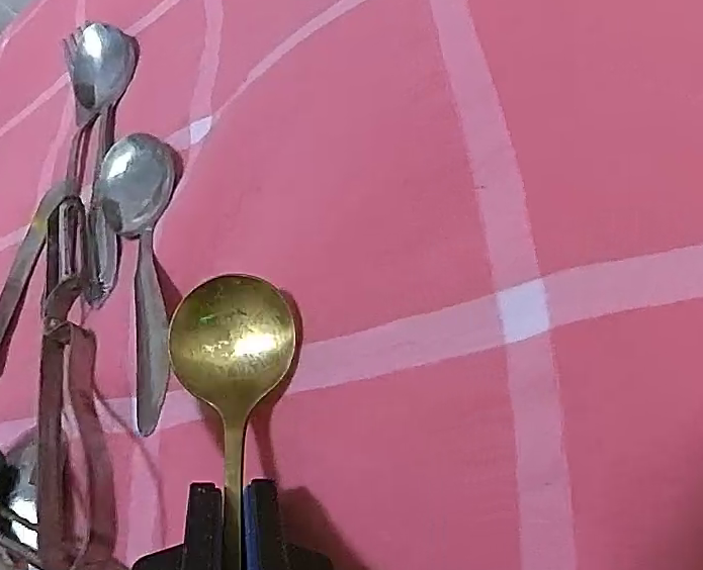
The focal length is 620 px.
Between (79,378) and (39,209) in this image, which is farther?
(39,209)

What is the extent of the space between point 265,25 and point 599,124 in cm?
13.7

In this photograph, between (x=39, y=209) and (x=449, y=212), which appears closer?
(x=449, y=212)

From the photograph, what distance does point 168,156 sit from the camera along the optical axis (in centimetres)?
20.0

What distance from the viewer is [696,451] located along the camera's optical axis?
0.083 m

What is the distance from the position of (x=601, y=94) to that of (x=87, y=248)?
174 millimetres

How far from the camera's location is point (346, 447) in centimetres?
11.5

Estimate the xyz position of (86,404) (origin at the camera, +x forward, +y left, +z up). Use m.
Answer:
(0.159, 0.073, -0.033)

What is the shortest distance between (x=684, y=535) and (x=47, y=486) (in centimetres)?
14.1

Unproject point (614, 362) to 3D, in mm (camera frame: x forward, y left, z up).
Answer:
(96, -44, -11)

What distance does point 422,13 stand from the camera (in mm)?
148

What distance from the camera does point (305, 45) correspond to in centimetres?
17.8

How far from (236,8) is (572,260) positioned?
0.182 m

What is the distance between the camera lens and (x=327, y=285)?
13.5 centimetres

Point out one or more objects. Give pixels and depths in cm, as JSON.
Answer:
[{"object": "gold spoon", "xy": [233, 342], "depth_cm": 12.8}, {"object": "pink checked tablecloth", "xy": [671, 168], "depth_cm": 10.3}]

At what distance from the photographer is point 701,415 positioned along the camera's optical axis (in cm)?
8.4

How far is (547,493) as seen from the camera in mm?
92

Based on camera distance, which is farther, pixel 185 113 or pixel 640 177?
pixel 185 113
